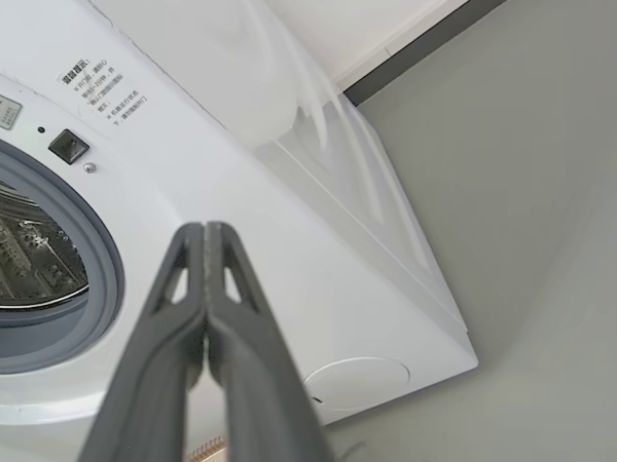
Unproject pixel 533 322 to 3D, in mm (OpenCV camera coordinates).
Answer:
(232, 96, 600)

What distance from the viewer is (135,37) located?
28.4 centimetres

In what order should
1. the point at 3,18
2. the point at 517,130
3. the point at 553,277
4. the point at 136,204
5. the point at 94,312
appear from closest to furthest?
the point at 3,18, the point at 136,204, the point at 94,312, the point at 553,277, the point at 517,130

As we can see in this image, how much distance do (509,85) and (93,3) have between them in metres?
0.686

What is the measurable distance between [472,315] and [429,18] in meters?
0.535

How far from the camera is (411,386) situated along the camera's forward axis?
59.3cm

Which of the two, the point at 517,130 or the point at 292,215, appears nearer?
the point at 292,215

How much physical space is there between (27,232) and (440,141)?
68.6 centimetres

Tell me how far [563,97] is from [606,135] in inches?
3.70

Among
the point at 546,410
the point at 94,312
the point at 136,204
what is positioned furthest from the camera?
the point at 546,410

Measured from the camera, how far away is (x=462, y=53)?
3.006ft

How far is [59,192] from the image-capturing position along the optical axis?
1.187 feet

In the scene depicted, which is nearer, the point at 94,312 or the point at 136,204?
the point at 136,204

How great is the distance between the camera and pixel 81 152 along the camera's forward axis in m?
0.340

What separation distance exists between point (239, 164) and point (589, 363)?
0.406 m

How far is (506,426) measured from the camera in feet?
1.829

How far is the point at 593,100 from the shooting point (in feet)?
2.325

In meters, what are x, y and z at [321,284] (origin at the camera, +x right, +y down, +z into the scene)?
(0.009, 0.045, 0.448)

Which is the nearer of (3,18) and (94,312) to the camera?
(3,18)

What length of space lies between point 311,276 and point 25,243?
0.571 metres

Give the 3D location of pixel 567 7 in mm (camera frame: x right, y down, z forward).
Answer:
(376, -332, 824)

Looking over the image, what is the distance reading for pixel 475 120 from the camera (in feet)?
2.664

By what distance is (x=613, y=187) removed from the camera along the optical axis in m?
0.631
